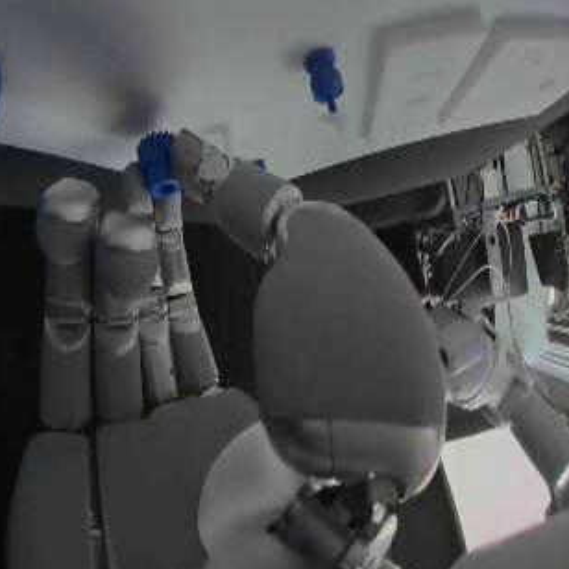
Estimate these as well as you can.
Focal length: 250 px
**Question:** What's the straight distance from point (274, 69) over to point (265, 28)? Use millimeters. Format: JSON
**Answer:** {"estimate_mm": 23}

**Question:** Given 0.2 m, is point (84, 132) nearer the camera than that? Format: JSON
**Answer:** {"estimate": true}

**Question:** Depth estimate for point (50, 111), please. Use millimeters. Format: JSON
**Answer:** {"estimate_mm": 60}

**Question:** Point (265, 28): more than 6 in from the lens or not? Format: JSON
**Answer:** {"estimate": false}

